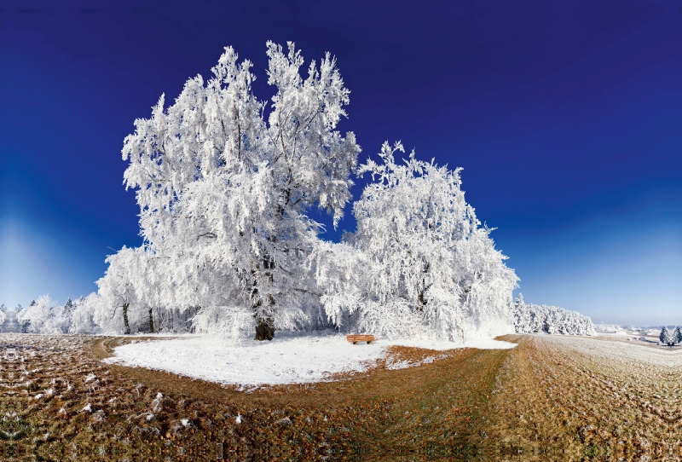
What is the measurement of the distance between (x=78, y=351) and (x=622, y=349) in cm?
2137

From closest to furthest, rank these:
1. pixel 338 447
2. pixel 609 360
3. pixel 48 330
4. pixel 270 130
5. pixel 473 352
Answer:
1. pixel 338 447
2. pixel 609 360
3. pixel 473 352
4. pixel 270 130
5. pixel 48 330

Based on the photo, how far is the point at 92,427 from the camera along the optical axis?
5.01 m

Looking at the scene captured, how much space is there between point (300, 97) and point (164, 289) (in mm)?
12086

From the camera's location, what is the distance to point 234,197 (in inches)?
561

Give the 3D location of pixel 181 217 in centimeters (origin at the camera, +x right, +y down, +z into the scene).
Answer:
(-800, -66, 1590)

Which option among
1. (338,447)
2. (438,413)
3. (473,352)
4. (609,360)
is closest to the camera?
(338,447)

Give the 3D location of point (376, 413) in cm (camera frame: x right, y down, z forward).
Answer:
(80, 412, 716)

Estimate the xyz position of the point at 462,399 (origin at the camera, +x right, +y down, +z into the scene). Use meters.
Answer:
(3.05, 4.23, 7.98)

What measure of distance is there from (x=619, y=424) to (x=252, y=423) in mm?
6679

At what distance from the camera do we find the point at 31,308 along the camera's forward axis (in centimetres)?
6169

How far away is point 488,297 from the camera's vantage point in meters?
20.1

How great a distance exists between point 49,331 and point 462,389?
7332 centimetres

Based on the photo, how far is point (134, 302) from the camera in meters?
33.9

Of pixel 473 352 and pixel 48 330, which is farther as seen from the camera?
pixel 48 330

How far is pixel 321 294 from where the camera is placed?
18375 mm

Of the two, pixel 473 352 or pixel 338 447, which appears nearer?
pixel 338 447

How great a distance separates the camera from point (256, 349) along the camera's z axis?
14.2m

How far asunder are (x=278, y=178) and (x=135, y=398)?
43.6ft

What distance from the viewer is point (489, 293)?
778 inches

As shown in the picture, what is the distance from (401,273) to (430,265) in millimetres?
1937

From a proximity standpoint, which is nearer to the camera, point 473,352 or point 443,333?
point 473,352

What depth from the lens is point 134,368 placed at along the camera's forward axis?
990 cm
